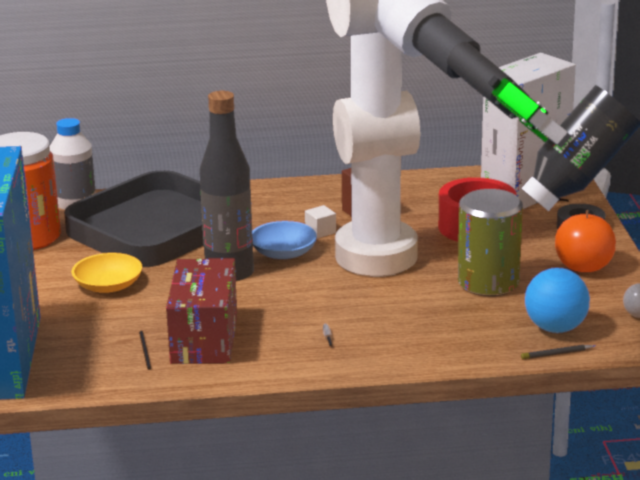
- Find the depth of the box at column 202, row 311.
- ~1.76 m
- For this image, determine the depth of the bowl at column 107, row 272.
- ~1.98 m
- Taking depth into account, what's the distance between pixel column 58, row 139 and the box at column 202, row 311?
- ~0.47 m
- Compute the depth of pixel column 498, row 152 in camera coordinates.
- ~2.10 m
- Looking at this photo, what's the depth of the can at column 489, row 242?
- ~1.88 m
- For the pen at column 555, row 351 and pixel column 395, row 467, which is farther from the camera?
- pixel column 395, row 467
